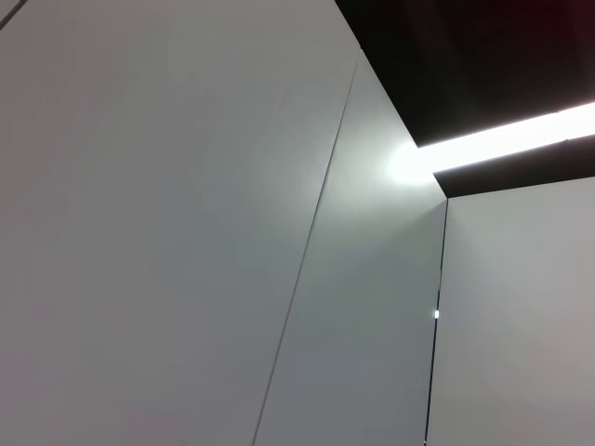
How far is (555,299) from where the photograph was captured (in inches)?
37.22

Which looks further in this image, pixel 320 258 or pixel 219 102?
pixel 320 258

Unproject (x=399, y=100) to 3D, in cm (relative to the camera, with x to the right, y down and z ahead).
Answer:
(52.4, -60.7, 276.0)

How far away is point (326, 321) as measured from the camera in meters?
0.722

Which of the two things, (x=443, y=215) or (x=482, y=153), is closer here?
(x=443, y=215)

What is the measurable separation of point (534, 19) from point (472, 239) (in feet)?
4.229

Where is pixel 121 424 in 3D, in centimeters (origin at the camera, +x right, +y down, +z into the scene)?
(-13.2, 15.5, 44.5)

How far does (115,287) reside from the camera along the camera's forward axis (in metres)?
0.458

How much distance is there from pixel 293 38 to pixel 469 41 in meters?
1.738

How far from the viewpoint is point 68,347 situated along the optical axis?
0.419 m

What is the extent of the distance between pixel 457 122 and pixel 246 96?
2.322 m

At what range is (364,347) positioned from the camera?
80.0cm

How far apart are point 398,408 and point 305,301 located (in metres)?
0.296

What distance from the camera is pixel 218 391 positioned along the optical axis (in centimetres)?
53.7

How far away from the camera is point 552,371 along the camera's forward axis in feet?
2.858

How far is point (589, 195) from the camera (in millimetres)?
1034

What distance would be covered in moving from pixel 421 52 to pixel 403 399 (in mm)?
1863

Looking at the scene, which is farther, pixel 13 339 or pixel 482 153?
pixel 482 153

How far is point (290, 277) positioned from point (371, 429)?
0.269 meters

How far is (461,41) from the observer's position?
2277 mm

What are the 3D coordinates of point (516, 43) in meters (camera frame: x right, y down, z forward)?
(0.864, -0.701, 2.196)

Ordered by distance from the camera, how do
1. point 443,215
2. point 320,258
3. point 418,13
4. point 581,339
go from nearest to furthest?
1. point 320,258
2. point 581,339
3. point 443,215
4. point 418,13

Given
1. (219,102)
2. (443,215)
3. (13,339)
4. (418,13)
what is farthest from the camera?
(418,13)
